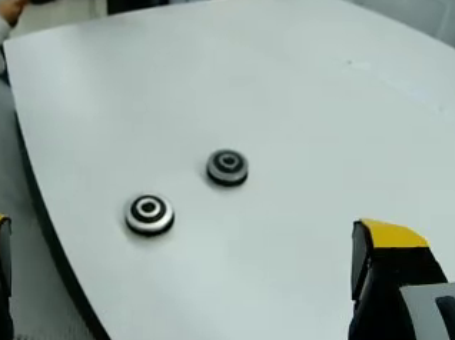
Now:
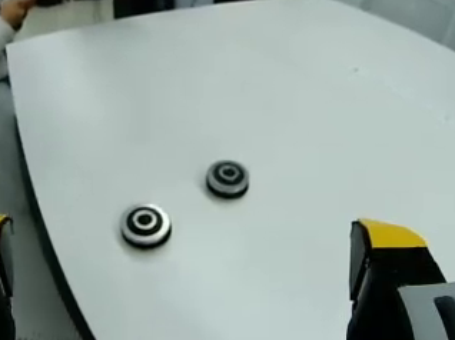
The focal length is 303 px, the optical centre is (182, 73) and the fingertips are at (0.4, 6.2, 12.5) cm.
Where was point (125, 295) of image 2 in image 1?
[130, 282]
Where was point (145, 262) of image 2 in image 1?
[148, 250]
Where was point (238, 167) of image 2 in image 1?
[237, 156]
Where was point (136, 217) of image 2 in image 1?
[140, 205]
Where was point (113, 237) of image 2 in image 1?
[117, 225]
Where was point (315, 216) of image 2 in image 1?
[313, 205]
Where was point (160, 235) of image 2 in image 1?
[163, 223]
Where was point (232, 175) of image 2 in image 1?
[232, 163]
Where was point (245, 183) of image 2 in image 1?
[244, 171]
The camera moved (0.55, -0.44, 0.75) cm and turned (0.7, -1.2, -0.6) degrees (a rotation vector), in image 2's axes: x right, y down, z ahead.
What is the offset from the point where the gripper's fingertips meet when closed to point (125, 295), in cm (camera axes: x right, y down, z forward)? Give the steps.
Match in image 1: (130, 282)
Lens distortion: too large to triangulate
Depth ≈ 18.4 cm
Right of the camera ≈ -4.4 cm
Down from the camera ≈ 17.1 cm
From the fingertips = (right, down, depth) − fingertips = (-4.4, 17.1, 18.4) − (0.4, 6.2, 12.5) = (-4.8, 10.9, 5.9) cm
Would the fingertips close on that exact spot? no
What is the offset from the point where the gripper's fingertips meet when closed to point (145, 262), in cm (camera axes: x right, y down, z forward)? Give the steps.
Match in image 1: (148, 250)
Lens distortion: too large to triangulate
Depth ≈ 21.3 cm
Right of the camera ≈ -3.1 cm
Down from the camera ≈ 15.6 cm
From the fingertips = (right, down, depth) − fingertips = (-3.1, 15.6, 21.3) − (0.4, 6.2, 12.5) = (-3.5, 9.4, 8.8) cm
Would the fingertips close on that exact spot? no
